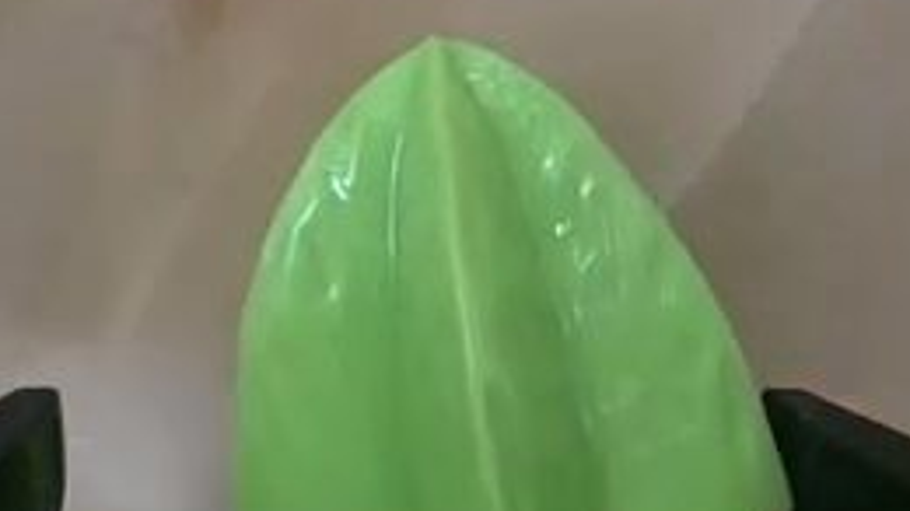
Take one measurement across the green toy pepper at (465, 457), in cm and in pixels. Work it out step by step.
Actual size ≈ 4.6 cm
Edge pixels: (239, 466), (771, 447)
Size in pixels = √((771 − 239)² + (466 − 447)²) = 532 px
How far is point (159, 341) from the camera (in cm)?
12.0
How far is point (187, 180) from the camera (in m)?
0.115
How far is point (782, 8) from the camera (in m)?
0.114
